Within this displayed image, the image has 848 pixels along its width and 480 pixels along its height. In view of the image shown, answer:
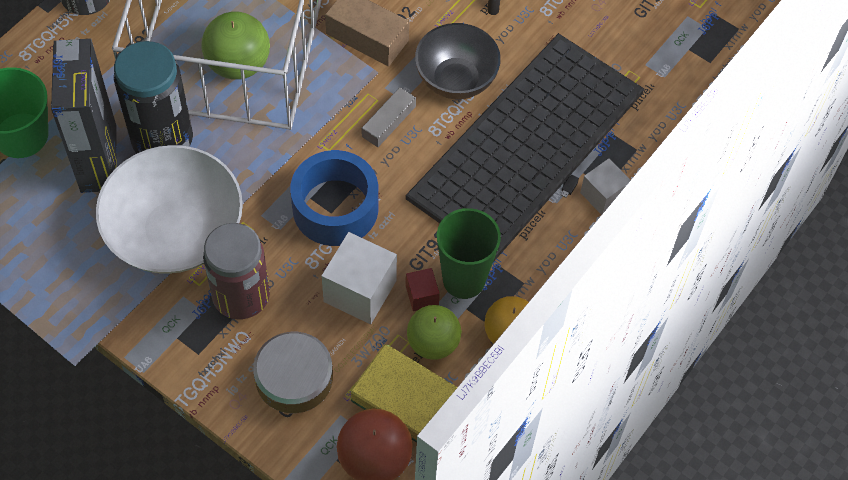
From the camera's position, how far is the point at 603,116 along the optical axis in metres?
1.785

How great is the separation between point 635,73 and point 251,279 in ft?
1.860

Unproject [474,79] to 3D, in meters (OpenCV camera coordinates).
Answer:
(0.062, -0.196, 1.821)

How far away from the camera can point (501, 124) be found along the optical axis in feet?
5.826

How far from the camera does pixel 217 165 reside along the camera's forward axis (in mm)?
1708

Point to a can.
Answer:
[293, 372]

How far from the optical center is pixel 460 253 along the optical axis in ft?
5.533

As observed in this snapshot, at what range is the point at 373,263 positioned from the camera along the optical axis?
162.9 cm

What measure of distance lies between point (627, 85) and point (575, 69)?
66 millimetres

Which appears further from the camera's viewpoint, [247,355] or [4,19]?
[4,19]

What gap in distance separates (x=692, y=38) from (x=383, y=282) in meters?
0.536

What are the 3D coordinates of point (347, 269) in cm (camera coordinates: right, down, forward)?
(-8.3, 3.2, 162.5)

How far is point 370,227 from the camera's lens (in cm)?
171.7

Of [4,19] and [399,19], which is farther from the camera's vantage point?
[4,19]

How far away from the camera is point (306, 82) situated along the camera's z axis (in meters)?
1.816

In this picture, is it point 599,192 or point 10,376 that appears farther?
point 10,376

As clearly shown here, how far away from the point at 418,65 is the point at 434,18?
11.3cm

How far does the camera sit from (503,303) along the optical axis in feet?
5.330

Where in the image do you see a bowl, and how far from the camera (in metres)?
(457, 60), 1.834 metres
